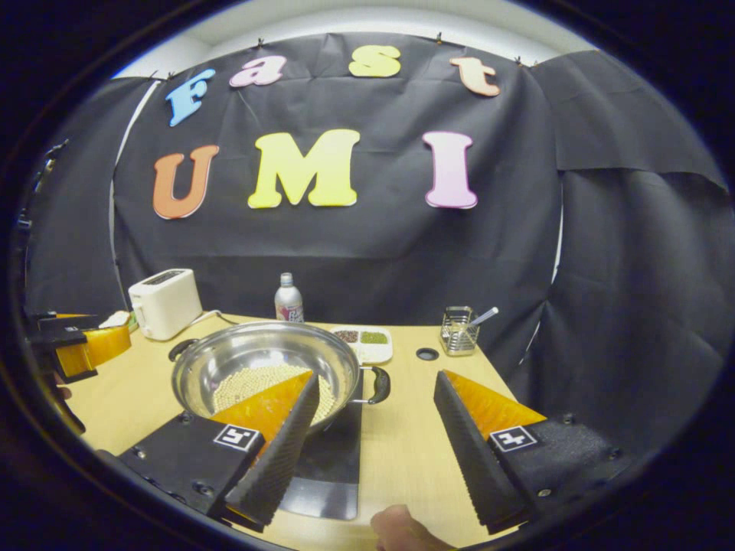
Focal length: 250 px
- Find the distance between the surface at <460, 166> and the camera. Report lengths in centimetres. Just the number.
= 67.7
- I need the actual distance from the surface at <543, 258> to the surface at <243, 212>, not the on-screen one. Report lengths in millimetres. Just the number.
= 1075
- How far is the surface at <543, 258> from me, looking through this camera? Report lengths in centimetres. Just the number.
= 72.1
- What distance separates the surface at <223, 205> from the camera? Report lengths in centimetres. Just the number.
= 71.7
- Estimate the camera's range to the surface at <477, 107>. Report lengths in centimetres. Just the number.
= 62.4
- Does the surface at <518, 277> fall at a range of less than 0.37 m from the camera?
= No.
